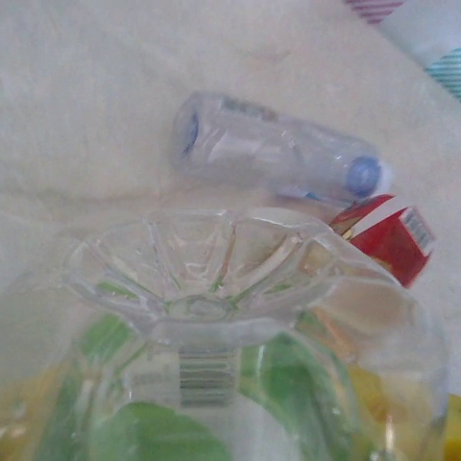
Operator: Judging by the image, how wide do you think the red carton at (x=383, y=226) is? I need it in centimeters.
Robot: roughly 6.4 cm
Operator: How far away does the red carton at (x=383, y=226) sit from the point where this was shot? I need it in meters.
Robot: 0.263 m from the camera.
